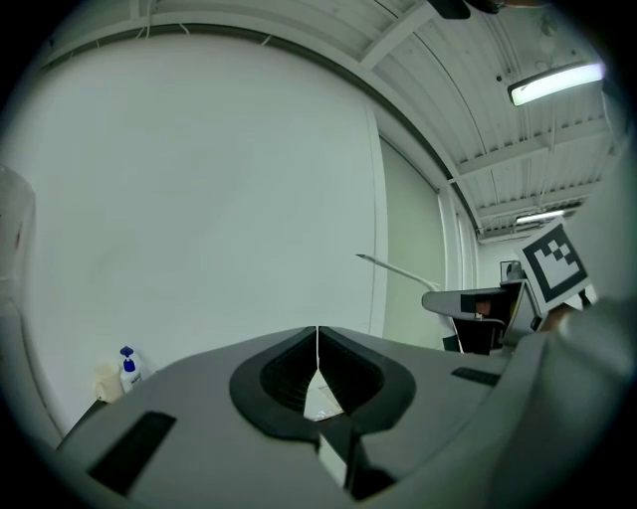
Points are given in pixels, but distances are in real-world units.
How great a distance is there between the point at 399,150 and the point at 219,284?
191.9 centimetres

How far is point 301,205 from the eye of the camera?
19.05 inches

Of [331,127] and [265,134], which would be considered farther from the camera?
[331,127]

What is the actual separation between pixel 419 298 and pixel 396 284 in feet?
1.403

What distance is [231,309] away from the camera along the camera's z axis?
34.8 cm

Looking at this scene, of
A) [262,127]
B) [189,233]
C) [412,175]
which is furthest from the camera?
[412,175]

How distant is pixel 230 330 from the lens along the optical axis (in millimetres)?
339

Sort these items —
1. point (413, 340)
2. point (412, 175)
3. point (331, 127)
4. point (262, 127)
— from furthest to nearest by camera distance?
point (412, 175) → point (413, 340) → point (331, 127) → point (262, 127)

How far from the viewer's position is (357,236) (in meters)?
0.594

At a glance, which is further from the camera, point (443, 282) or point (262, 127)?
point (443, 282)

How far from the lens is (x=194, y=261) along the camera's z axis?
1.039 feet

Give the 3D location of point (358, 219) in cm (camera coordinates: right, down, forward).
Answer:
(16.8, -15.0, 60.8)

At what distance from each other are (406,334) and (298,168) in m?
1.332

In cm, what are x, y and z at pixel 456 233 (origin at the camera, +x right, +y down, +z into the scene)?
(184.0, -29.3, 158.3)

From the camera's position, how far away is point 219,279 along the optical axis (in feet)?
1.127

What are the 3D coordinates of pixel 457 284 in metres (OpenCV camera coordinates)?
(1.737, 0.376, 1.468)

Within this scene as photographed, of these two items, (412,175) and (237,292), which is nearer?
(237,292)

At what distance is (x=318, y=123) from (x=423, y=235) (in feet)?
4.468

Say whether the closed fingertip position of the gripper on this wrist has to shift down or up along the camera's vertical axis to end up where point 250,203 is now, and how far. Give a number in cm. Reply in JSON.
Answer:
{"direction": "up", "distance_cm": 20.4}

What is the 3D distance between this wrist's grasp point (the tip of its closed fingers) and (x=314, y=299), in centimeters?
37.2

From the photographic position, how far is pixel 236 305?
0.356 meters

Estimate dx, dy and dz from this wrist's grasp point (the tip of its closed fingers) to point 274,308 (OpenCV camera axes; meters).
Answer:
(-0.135, 0.100, 0.295)

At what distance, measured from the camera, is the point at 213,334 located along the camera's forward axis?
0.316m

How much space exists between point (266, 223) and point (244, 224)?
63 mm

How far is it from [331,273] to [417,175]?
6.079ft

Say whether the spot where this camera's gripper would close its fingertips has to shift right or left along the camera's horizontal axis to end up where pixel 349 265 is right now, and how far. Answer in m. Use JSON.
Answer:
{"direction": "right", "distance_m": 0.109}

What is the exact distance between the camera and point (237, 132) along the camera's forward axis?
39.2 centimetres
